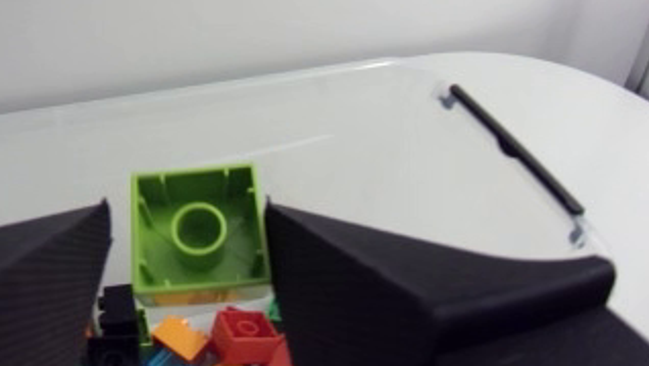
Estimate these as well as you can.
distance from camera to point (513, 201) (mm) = 227
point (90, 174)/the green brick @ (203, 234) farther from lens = point (90, 174)
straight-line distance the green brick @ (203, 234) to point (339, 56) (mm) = 550
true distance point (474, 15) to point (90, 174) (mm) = 673
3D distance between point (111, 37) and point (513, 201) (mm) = 429
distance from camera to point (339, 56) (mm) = 621
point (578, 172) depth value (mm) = 530
